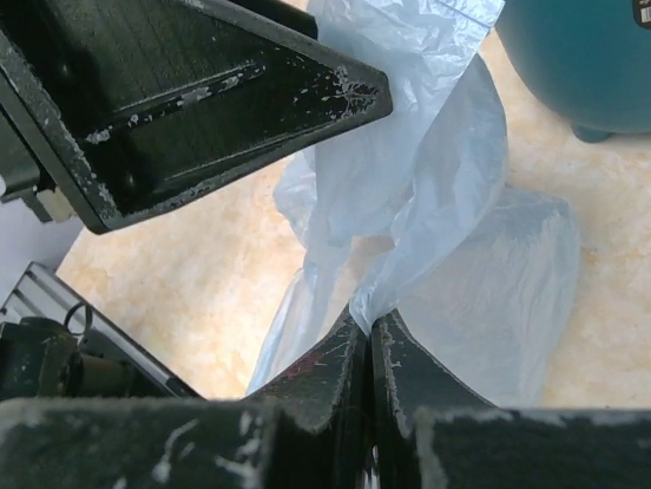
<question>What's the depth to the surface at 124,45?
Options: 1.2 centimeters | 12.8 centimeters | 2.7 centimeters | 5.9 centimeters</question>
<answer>12.8 centimeters</answer>
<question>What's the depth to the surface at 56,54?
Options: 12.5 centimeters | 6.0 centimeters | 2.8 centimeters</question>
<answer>12.5 centimeters</answer>
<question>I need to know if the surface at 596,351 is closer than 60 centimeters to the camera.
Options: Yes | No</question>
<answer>Yes</answer>
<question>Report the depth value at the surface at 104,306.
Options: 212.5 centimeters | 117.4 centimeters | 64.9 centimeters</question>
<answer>64.9 centimeters</answer>
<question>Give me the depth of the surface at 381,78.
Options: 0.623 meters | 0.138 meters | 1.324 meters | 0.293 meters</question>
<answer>0.138 meters</answer>
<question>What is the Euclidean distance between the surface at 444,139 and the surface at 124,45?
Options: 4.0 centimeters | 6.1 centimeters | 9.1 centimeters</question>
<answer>9.1 centimeters</answer>
